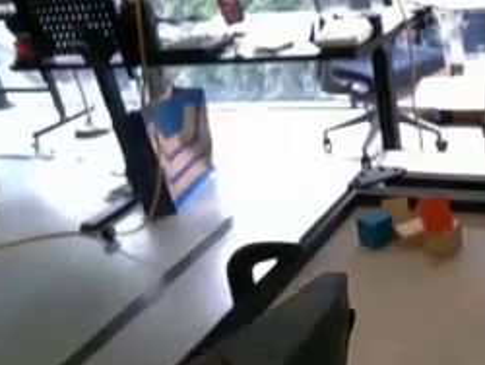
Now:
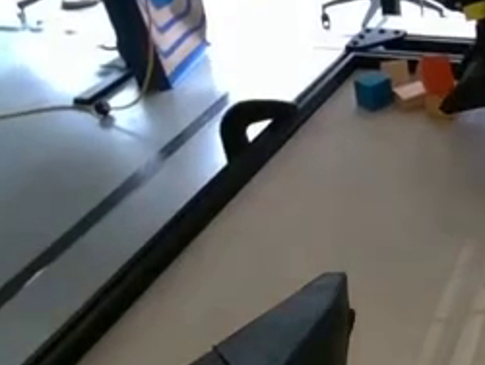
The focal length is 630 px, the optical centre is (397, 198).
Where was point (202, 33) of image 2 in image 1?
[208, 159]
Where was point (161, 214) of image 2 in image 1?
[163, 340]
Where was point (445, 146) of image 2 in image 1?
[445, 283]
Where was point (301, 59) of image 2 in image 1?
[303, 181]
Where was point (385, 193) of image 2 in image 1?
[388, 333]
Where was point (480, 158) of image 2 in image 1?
[480, 295]
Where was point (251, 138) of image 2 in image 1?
[256, 279]
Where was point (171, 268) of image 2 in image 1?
out of view
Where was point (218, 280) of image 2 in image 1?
out of view
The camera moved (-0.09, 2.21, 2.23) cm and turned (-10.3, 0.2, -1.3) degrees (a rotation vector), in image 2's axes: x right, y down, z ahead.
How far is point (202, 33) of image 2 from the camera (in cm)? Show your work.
Same point in image 1: (208, 159)
Lens distortion: small
With the camera's turn undone = (208, 159) rotated by (10.3, -0.2, 1.3) degrees = (202, 38)
Shift in y = 38 - 33 = 5 px, too small to triangulate
Depth ≈ 319.9 cm
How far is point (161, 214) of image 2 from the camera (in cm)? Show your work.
Same point in image 1: (163, 340)
Lens distortion: small
With the camera's turn undone = (163, 340) rotated by (10.3, -0.2, 1.3) degrees = (164, 219)
Shift in y = 219 - 214 = 5 px, too small to triangulate
Depth ≈ 214.7 cm
